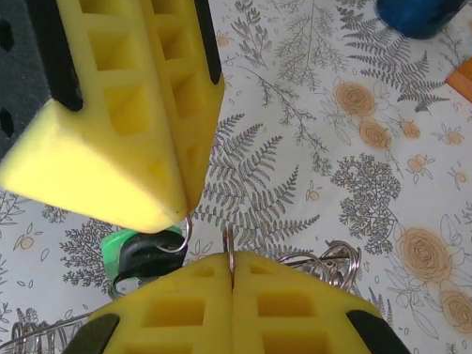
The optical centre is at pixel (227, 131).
If the gripper's fingertips are the origin and the axes are the camera's (x right, y down, z forward), what are the green-headed key's coordinates in centimeters?
=> (-2.9, -0.4, 0.5)
